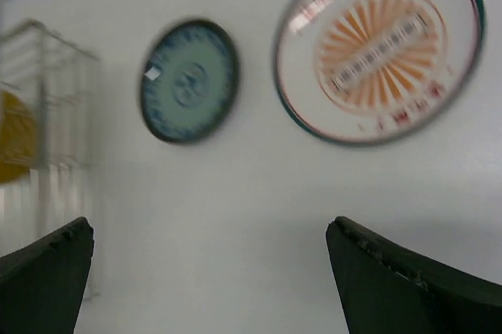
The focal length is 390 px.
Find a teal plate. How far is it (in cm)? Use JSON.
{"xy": [189, 79], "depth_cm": 46.7}
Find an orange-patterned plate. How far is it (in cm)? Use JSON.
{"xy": [377, 41], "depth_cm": 34.2}
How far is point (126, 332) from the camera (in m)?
0.526
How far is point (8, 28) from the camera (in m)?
0.795
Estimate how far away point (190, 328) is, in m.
0.458
